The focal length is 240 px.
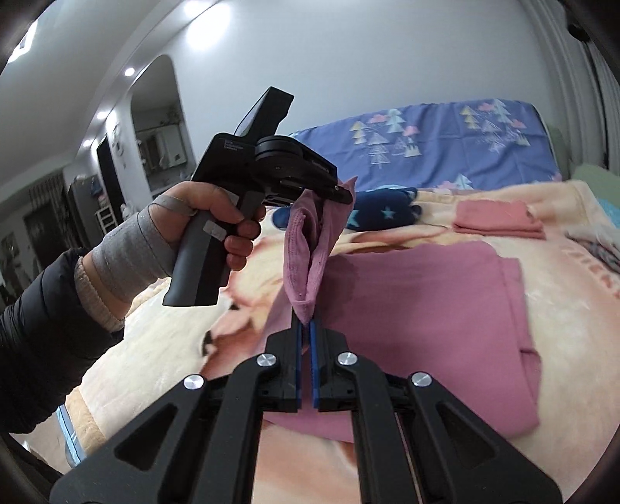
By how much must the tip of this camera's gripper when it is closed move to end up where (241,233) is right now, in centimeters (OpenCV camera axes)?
(-5.2, -5.0, 5.0)

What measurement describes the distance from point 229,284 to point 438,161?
0.999 meters

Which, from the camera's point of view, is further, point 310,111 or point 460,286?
point 310,111

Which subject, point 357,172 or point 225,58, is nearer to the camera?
point 357,172

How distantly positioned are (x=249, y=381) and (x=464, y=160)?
1.157 meters

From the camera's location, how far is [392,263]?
0.320 metres

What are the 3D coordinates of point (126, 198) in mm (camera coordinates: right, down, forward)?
(-2600, -769, 2656)

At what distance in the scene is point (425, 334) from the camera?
196 mm

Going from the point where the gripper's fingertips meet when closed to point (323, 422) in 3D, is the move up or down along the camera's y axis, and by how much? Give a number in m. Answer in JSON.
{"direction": "down", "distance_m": 0.094}

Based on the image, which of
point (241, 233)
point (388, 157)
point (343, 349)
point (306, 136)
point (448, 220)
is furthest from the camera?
point (306, 136)

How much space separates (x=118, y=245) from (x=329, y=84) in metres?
1.441

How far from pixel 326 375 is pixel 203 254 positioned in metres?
0.122

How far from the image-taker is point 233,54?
4.117 feet

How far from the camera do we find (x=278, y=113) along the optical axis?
0.588ft

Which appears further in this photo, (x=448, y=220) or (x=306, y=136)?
(x=306, y=136)

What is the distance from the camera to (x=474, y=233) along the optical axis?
0.335 m

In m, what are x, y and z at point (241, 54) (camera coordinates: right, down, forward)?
(-0.479, -1.435, 1.243)

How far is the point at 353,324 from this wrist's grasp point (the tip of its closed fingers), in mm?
124

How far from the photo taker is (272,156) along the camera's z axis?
0.525 ft

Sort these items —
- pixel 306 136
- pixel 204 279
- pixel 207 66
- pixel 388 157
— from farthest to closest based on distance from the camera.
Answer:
pixel 207 66 → pixel 306 136 → pixel 388 157 → pixel 204 279

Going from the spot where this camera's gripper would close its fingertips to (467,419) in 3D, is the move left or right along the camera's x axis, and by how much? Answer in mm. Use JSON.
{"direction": "right", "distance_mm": 46}

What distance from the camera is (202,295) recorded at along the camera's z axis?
0.154 meters

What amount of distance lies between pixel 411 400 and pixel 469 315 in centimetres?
18.4

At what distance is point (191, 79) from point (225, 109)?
55.0 centimetres

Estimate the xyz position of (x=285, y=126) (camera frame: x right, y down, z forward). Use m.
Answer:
(-0.137, -0.808, 1.379)

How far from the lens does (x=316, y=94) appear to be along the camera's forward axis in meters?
1.210

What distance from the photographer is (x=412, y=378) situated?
6.6 cm
